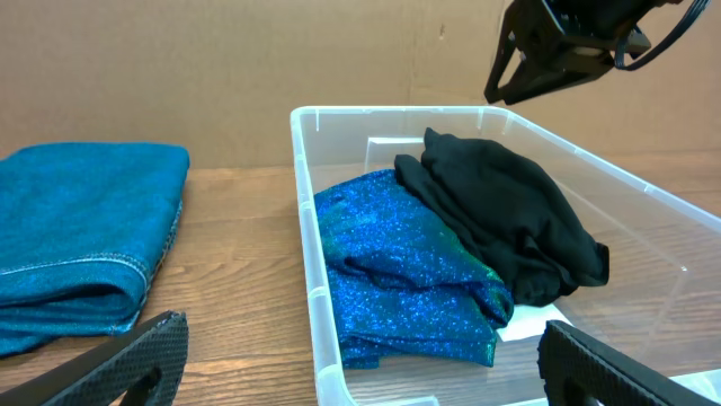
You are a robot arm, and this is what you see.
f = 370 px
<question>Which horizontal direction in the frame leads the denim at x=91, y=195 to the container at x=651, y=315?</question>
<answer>right</answer>
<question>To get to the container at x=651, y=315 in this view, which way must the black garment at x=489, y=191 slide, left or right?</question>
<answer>right</answer>
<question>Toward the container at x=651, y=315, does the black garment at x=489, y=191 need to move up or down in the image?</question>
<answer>down</answer>
